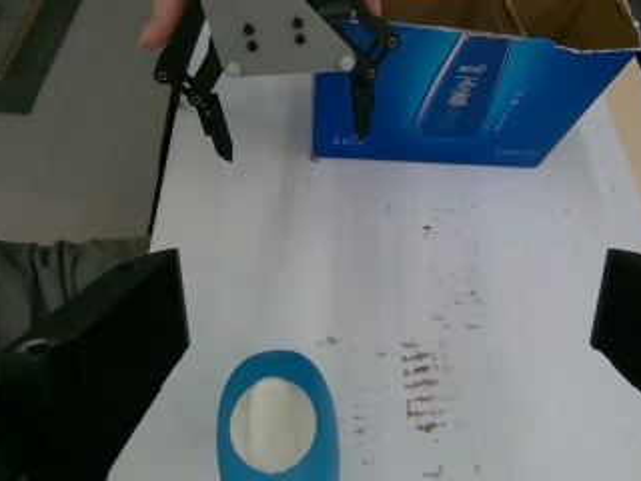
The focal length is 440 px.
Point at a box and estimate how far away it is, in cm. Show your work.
Pixel: (501, 65)
Edge pixels: (315, 83), (607, 83)
Apparent span = 607 - 315 = 292 px
Actual span ≈ 24.3 cm
Depth = focal length * actual span / apparent span = 440 * 24.3 / 292 = 36.6 cm
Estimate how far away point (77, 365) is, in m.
0.061
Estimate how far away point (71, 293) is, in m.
0.466
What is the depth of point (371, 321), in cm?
38.1
